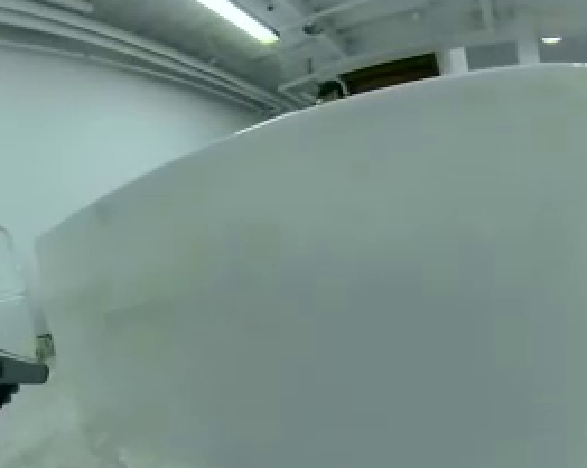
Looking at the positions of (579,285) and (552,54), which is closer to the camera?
(579,285)

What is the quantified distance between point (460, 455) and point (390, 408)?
0.103 metres

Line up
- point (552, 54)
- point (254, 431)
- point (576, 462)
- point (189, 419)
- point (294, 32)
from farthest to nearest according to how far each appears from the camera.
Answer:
1. point (552, 54)
2. point (294, 32)
3. point (189, 419)
4. point (254, 431)
5. point (576, 462)

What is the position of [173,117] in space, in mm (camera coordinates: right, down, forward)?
(-1430, -1362, 4233)

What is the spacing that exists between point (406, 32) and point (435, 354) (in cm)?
427.8

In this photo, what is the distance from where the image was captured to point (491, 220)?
11.41 inches

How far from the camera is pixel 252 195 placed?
467mm

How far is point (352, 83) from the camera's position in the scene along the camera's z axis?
467.0cm

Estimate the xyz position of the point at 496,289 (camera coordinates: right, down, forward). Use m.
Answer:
(0.194, 0.049, 0.286)

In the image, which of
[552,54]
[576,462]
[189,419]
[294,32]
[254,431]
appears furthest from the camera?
[552,54]

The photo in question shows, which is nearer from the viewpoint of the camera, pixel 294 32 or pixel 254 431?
pixel 254 431

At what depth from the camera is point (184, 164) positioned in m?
0.546

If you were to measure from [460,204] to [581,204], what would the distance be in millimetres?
118

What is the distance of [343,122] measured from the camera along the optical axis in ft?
1.265

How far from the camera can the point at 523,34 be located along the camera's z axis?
2937 millimetres

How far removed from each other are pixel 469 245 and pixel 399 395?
0.194 metres

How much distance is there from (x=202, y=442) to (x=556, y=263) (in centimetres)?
65.7

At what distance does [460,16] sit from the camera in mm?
3300

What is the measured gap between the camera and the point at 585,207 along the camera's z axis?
237 millimetres

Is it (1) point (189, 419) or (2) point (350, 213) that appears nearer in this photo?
(2) point (350, 213)

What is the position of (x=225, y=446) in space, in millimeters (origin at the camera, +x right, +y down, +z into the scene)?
(-146, 361, 551)

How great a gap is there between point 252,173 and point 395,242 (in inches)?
8.42

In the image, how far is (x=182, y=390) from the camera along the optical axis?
600 mm
